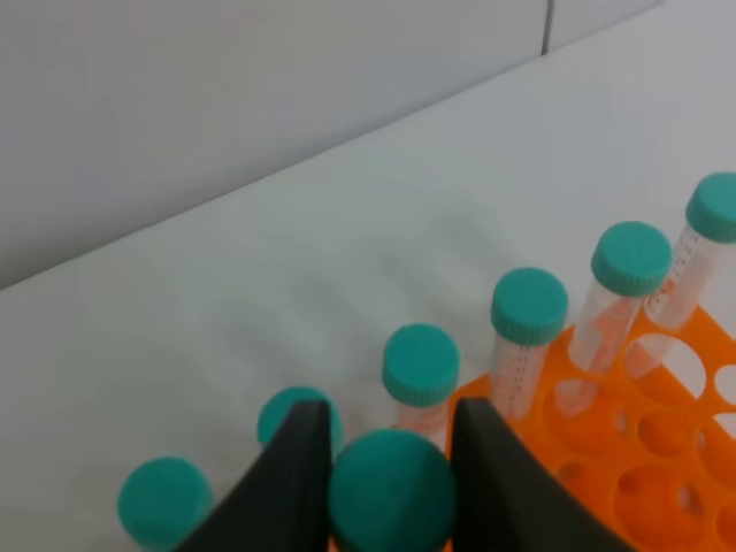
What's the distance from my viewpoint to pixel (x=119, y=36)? Maybe 29.9 cm.
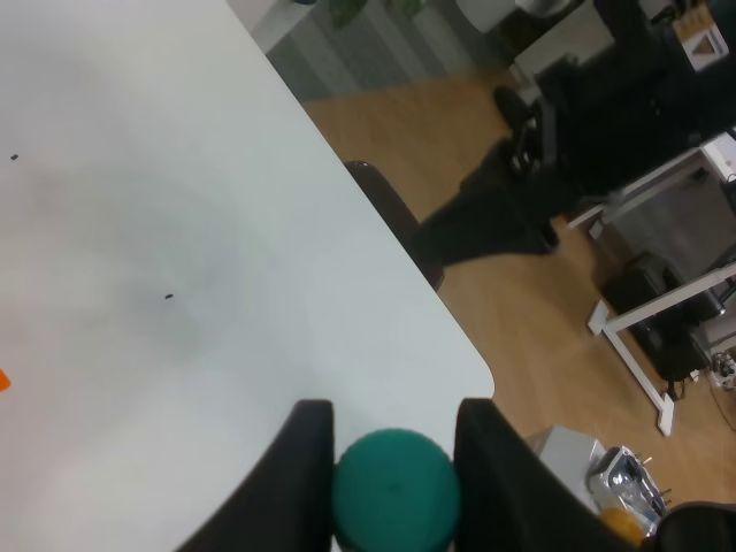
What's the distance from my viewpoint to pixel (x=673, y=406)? Maybe 343.5 cm.
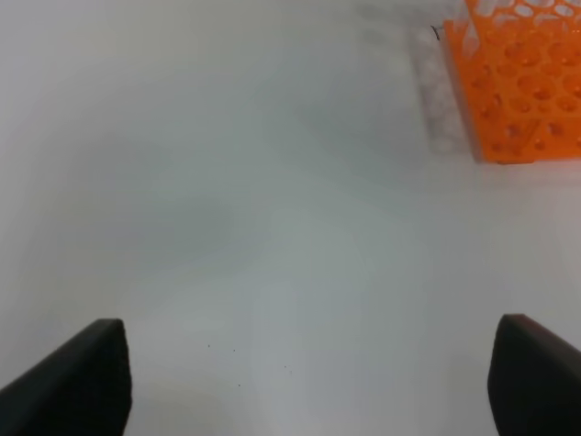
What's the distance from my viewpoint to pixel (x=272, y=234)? Maybe 39.7 cm.
